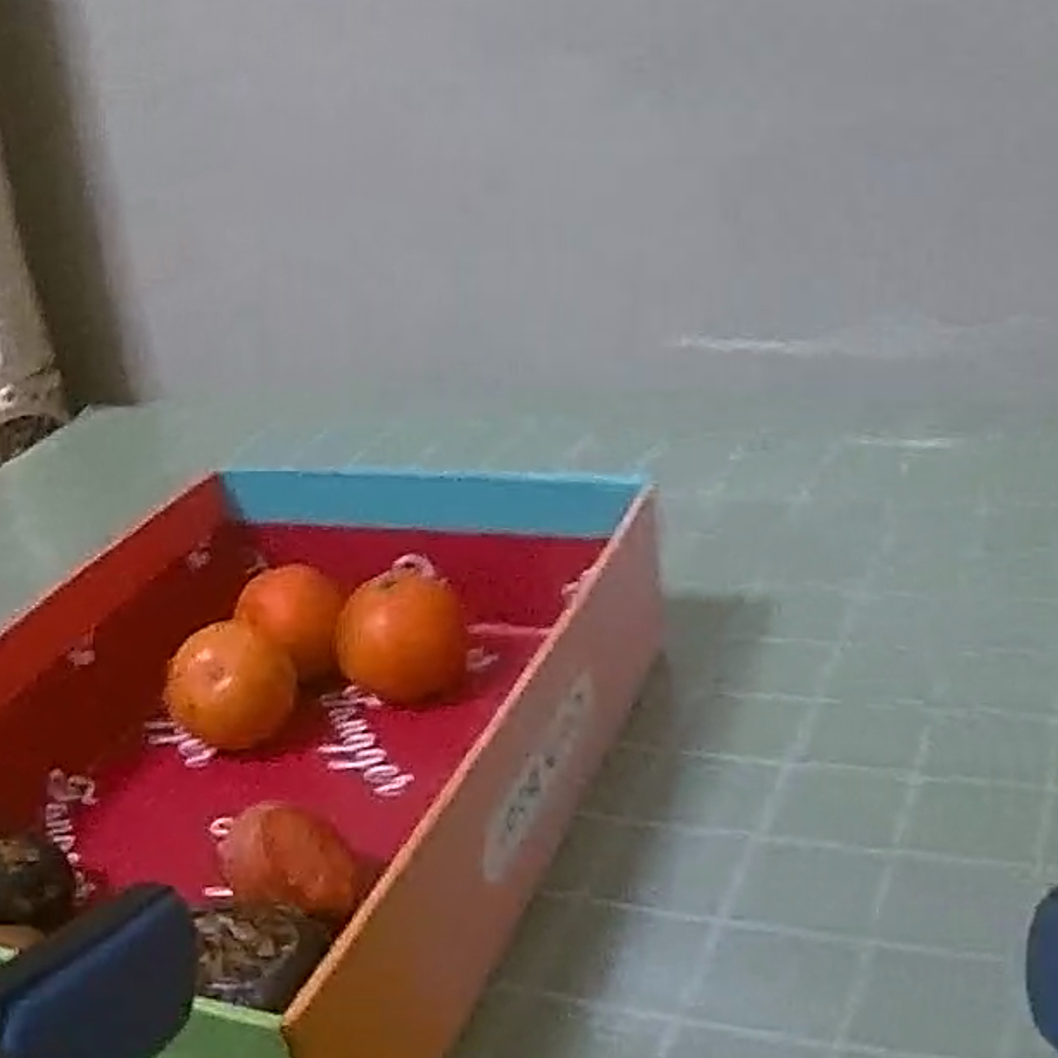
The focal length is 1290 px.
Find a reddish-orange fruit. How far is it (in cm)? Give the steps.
Pixel: (230, 679)
Endpoints: (176, 654), (286, 720)
Apparent size = sqrt((286 - 176)**2 + (720 - 654)**2) = 128 px
True size ~ 3.9 cm
Distance from the camera = focal length * true size / apparent size = 1290 * 3.9 / 128 = 39.3 cm
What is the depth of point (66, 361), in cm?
82.3
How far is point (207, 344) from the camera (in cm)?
76.8
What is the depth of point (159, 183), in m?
0.728
